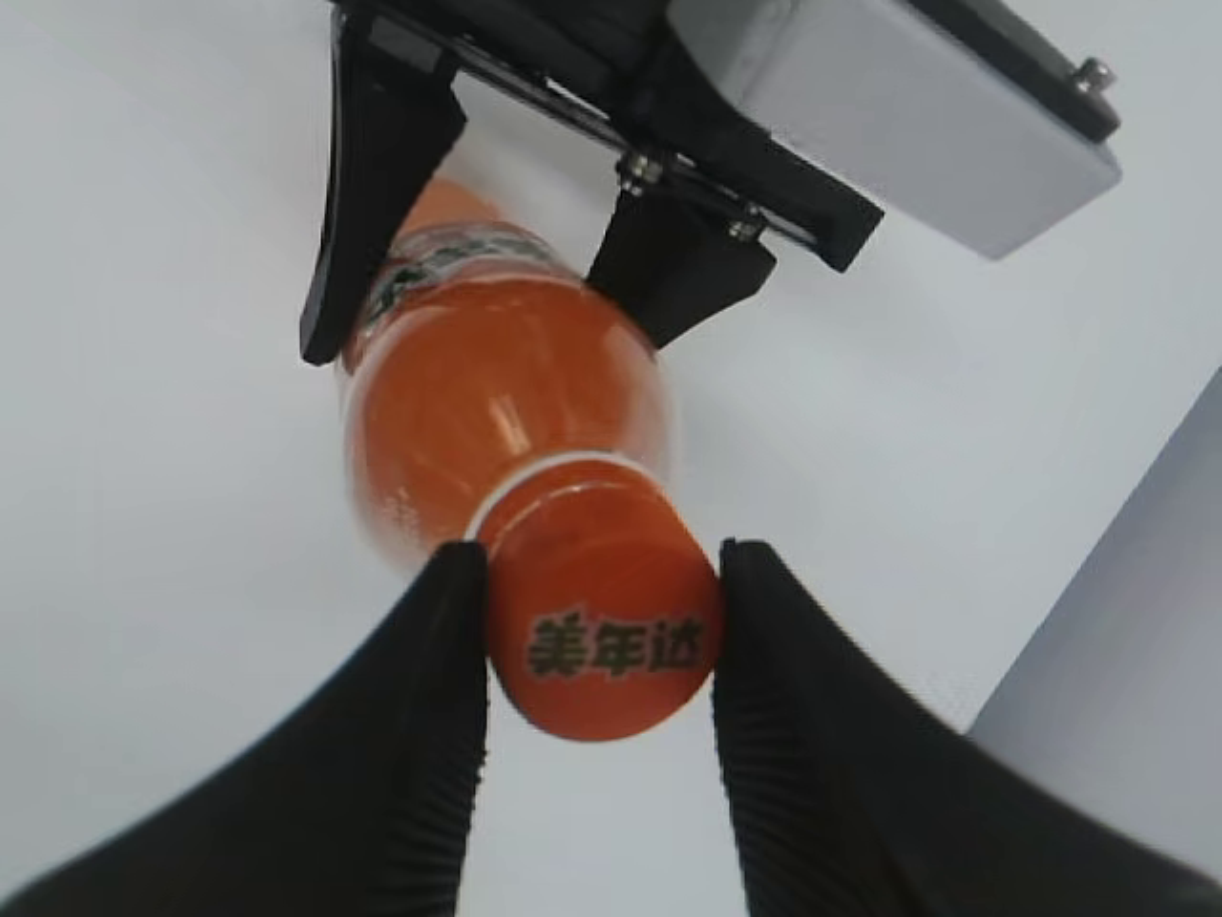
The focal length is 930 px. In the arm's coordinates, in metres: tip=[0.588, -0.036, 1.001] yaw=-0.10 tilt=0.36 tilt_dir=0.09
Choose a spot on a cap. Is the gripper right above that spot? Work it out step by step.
Cap: at (602, 639)
Spot straight below the gripper: (606, 620)
Error right in the picture ≈ -0.004 m
Error up in the picture ≈ 0.005 m, after correcting for the viewing angle (in raw pixels, the point is below the landing spot)
Picture right, in the arm's axes = (cos(yaw), sin(yaw)) = (cos(-0.10), sin(-0.10)) = (0.995, -0.100)
Picture up, in the arm's axes = (-sin(yaw), cos(yaw)) = (0.100, 0.995)
Move = error right · picture right + error up · picture up = -0.004 · (0.995, -0.100) + 0.005 · (0.100, 0.995) = (-0.003, 0.005) m
Goal = tip + move = (0.588, -0.036) + (-0.003, 0.005) = (0.585, -0.031) m
Distance to move = √((-0.003)² + 0.005²) = 0.006 m
Lined up (within 0.02 m)? 0.006 < 0.02, so yes
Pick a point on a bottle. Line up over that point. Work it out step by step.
Bottle: at (489, 404)
Spot straight below the gripper: (606, 620)
Error right in the picture ≈ -0.005 m
Error up in the picture ≈ 0.019 m
Picture right, in the arm's axes = (cos(yaw), sin(yaw)) = (cos(-0.10), sin(-0.10)) = (0.995, -0.100)
Picture up, in the arm's axes = (-sin(yaw), cos(yaw)) = (0.100, 0.995)
Move = error right · picture right + error up · picture up = -0.005 · (0.995, -0.100) + 0.019 · (0.100, 0.995) = (-0.003, 0.019) m
Goal = tip + move = (0.588, -0.036) + (-0.003, 0.019) = (0.585, -0.017) m
Distance to move = √((-0.003)² + 0.019²) = 0.019 m
Already lined up (within 0.02 m)? 0.019 < 0.02, so yes
